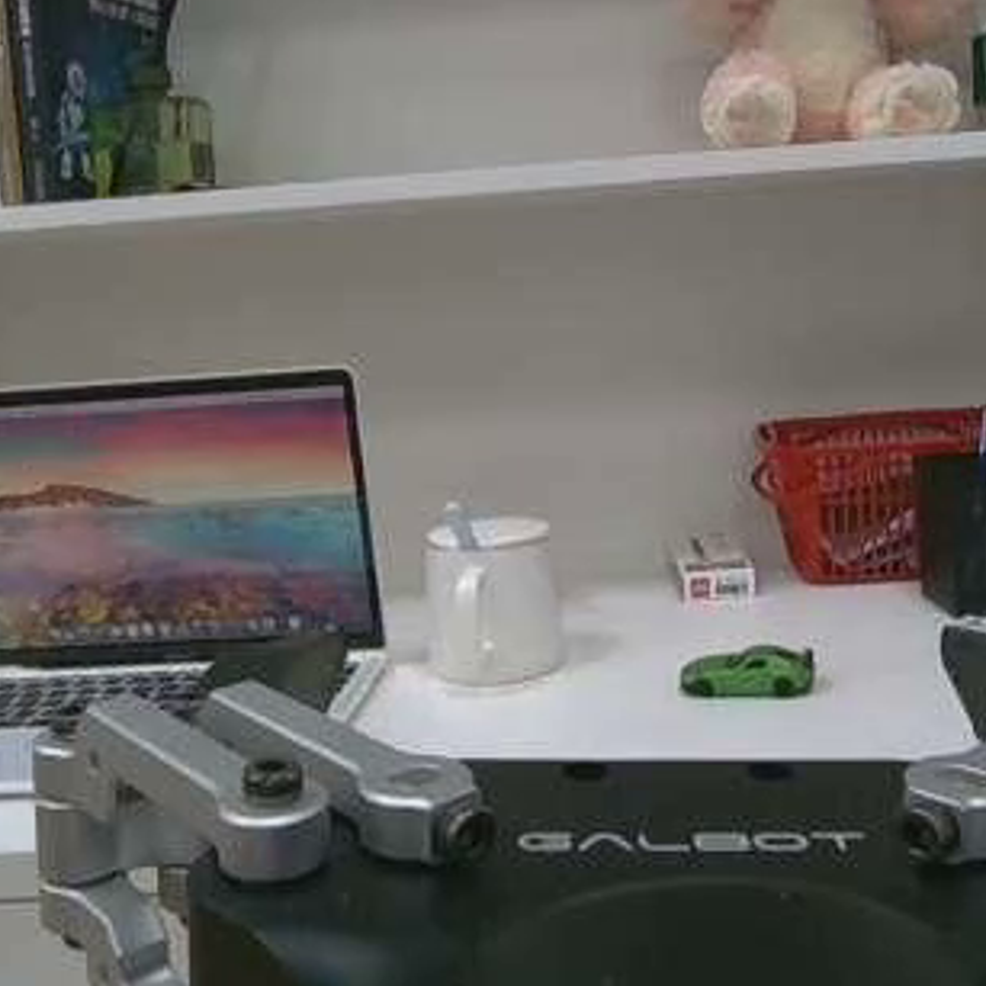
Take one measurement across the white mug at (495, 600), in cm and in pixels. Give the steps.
Actual size ≈ 8.3 cm
Opposite edges: (432, 604), (557, 598)
Apparent size = sqrt((557 - 432)^2 + (604 - 598)^2) = 125 px
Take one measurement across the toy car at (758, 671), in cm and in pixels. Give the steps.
Actual size ≈ 8.0 cm
Opposite edges: (682, 671), (814, 671)
Apparent size = 814 - 682 = 132 px
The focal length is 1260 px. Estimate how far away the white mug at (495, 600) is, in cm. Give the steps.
Distance from the camera = focal length * actual size / apparent size = 1260 * 8.3 / 125 = 83.7 cm
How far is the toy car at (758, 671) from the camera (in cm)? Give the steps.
Distance from the camera = focal length * actual size / apparent size = 1260 * 8.0 / 132 = 76.4 cm
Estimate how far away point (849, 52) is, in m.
0.996
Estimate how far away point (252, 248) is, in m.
1.170
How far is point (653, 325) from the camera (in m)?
1.160
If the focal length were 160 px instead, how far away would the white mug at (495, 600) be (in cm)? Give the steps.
Distance from the camera = focal length * actual size / apparent size = 160 * 8.3 / 125 = 10.6 cm
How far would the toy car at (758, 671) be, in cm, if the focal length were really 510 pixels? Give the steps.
Distance from the camera = focal length * actual size / apparent size = 510 * 8.0 / 132 = 30.9 cm
